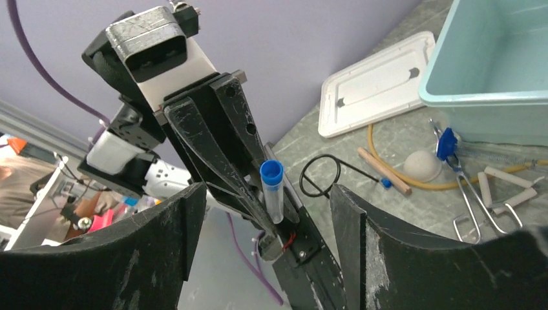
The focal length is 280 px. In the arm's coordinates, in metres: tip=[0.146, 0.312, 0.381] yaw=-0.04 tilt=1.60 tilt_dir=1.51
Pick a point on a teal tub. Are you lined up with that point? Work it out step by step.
Teal tub: pixel (478, 110)
Spot straight below the gripper: below the image
Error right in the image ≈ 0.143 m
Error up in the image ≈ 0.205 m
Image right, in the arm's axes = (cos(yaw), sin(yaw)) = (cos(-0.04), sin(-0.04)) = (0.999, -0.040)
Image up, in the arm's axes = (-sin(yaw), cos(yaw)) = (0.040, 0.999)
Move = error right * image right + error up * image up = 0.143 * (0.999, -0.040) + 0.205 * (0.040, 0.999) = (0.151, 0.199) m
Target = tip + move = (0.146, 0.312) + (0.151, 0.199) = (0.297, 0.511) m
Length of the move = sqrt(0.151^2 + 0.199^2) = 0.250 m
Lined up (within 0.02 m)? 0.250 >= 0.02, so no
